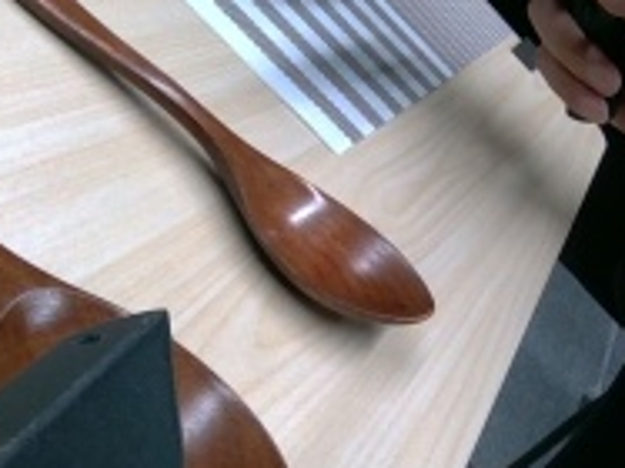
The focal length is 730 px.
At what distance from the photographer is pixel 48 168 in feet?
0.617

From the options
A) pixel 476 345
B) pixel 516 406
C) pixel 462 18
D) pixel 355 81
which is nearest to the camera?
pixel 476 345

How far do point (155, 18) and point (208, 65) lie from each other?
0.022m

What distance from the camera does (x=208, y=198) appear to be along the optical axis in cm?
21.3

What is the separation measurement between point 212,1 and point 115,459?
23.1cm

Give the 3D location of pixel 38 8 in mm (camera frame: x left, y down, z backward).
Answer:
(72, -61, -217)

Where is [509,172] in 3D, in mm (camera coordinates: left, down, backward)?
(-98, -31, -351)

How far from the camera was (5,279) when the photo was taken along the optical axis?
148 mm

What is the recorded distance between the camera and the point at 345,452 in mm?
181

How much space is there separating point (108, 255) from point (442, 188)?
15.8 cm

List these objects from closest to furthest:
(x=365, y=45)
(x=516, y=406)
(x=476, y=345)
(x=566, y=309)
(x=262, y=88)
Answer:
(x=476, y=345)
(x=262, y=88)
(x=365, y=45)
(x=516, y=406)
(x=566, y=309)

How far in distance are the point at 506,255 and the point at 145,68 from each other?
0.524 feet

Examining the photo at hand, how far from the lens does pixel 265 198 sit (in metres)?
0.211

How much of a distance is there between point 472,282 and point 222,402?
5.57 inches

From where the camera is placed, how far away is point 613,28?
11.24 inches

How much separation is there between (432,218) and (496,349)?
0.059m

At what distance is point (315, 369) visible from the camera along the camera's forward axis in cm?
19.4

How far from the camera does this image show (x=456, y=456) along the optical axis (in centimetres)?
20.2

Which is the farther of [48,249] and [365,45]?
[365,45]

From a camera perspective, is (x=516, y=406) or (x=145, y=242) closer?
(x=145, y=242)

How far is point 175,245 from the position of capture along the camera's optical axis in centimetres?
19.5

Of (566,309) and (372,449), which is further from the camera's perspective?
(566,309)

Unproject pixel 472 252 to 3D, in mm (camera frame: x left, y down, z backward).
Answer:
(-64, 7, -282)
